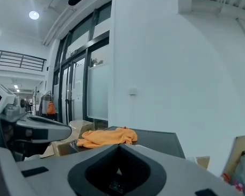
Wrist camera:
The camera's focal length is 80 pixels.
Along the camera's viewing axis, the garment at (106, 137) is 0.440 m out.
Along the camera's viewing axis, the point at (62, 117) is 2.531 m out.
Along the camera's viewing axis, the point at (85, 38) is 2.191 m out.
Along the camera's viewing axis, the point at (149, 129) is 0.908 m out.
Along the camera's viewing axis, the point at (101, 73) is 1.740 m out.
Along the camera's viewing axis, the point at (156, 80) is 0.907 m out.
